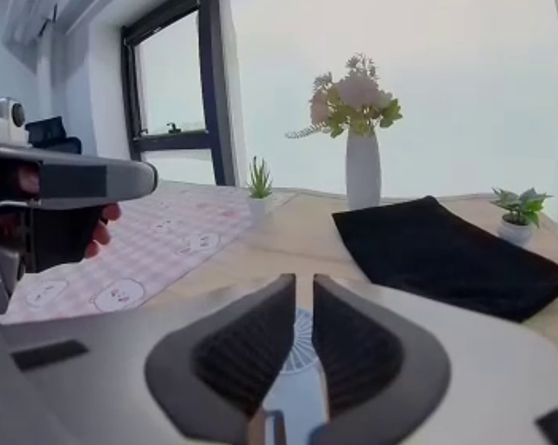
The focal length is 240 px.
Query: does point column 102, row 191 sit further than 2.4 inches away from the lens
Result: Yep
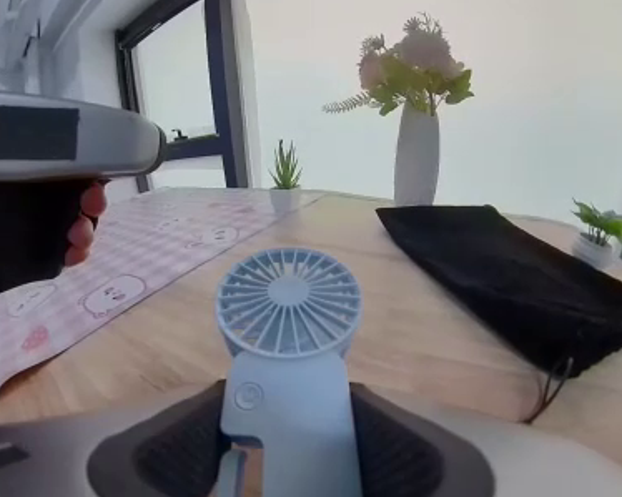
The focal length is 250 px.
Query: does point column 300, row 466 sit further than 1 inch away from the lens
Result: Yep
